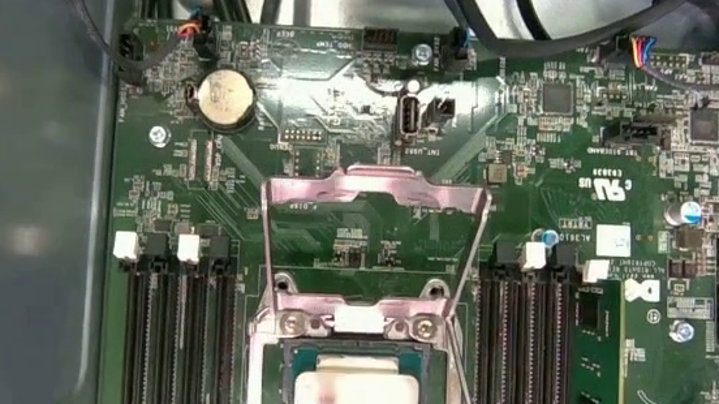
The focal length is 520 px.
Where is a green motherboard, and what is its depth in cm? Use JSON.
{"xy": [601, 360], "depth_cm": 16.5}
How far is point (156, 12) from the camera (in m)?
0.20
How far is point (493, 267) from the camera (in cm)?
17.9
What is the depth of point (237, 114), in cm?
18.2
